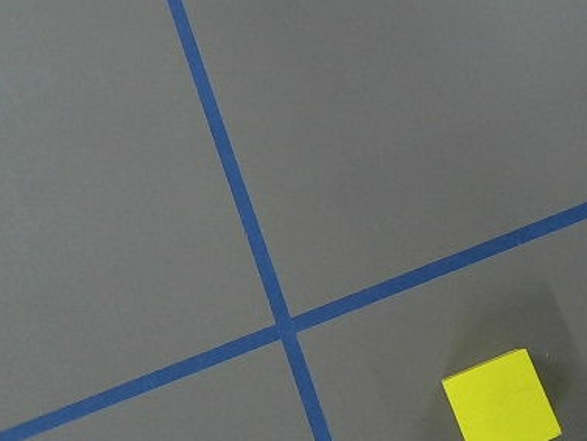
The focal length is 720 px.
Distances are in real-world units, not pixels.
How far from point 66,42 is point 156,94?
0.271 ft

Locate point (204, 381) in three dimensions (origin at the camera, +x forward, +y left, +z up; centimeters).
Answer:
(48.3, 5.6, -10.3)

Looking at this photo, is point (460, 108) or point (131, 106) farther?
point (131, 106)

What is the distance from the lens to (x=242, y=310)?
0.487 metres

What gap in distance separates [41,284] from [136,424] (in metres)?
0.116

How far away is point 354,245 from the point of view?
1.577 feet

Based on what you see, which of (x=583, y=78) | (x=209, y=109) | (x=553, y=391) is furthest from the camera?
(x=209, y=109)

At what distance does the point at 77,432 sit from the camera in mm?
492

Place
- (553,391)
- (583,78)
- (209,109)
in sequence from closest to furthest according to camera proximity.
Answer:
1. (553,391)
2. (583,78)
3. (209,109)

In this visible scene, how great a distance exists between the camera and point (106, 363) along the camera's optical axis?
0.497 m

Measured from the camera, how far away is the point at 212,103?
517 mm

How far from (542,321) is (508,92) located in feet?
0.508

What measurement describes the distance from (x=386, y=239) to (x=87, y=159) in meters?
0.218

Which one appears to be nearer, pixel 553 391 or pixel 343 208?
pixel 553 391

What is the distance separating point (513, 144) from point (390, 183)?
8.7 centimetres

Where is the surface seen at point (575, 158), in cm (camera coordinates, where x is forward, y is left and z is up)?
(46.3, -18.7, 4.1)

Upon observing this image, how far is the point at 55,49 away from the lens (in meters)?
0.546

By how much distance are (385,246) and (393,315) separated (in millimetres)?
45

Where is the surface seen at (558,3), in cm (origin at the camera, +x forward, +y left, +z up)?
(48.2, -18.5, 15.2)

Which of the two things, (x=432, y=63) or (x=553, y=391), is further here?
(x=432, y=63)

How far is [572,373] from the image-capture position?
1.451 feet

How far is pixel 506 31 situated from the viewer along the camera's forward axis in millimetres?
486

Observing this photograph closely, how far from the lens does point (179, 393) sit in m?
0.485
